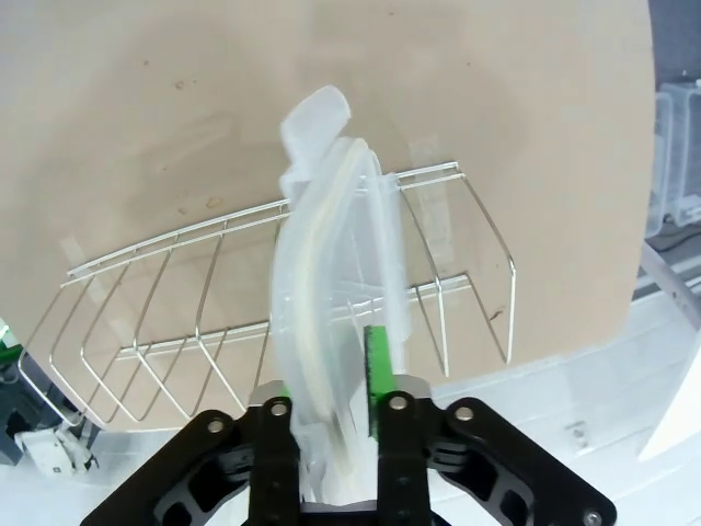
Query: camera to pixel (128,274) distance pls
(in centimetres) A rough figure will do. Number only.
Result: 27
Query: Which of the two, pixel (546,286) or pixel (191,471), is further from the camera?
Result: pixel (546,286)
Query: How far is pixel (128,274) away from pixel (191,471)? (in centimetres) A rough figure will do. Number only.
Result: 24
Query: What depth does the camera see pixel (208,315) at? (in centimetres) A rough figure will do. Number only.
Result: 29
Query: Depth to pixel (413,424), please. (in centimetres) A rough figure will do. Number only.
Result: 10
